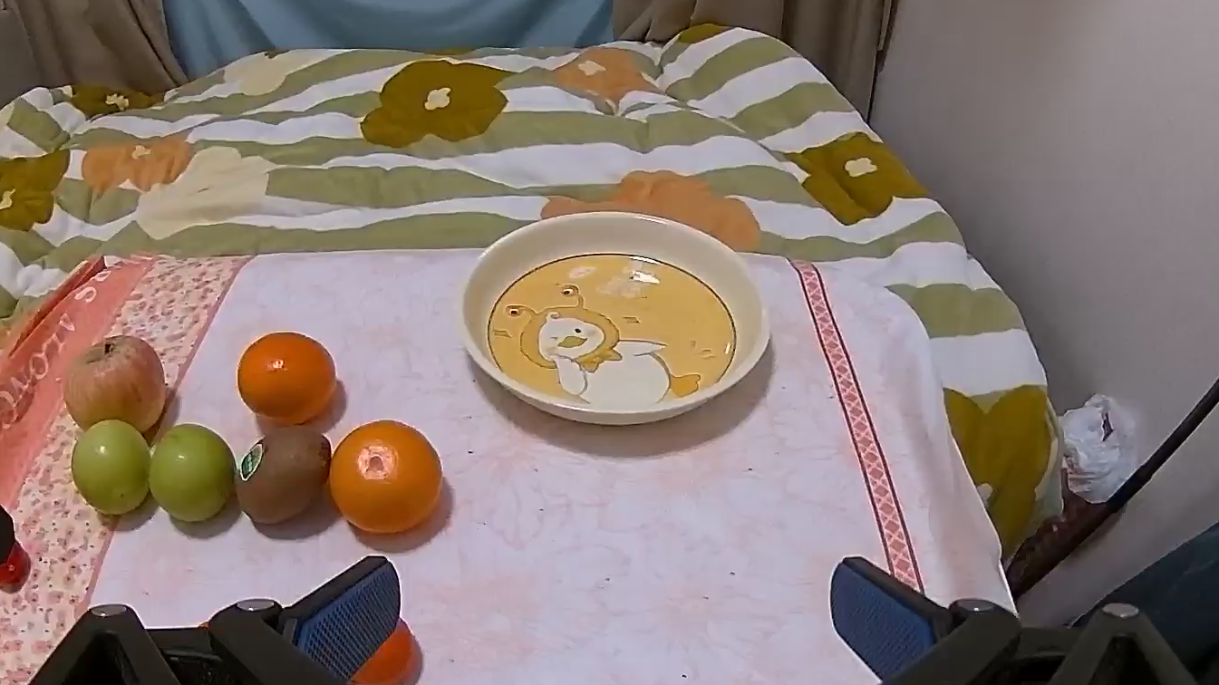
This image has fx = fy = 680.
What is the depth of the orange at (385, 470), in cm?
34.3
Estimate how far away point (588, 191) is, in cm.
90.1
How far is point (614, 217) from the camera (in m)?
0.490
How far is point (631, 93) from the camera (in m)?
1.141
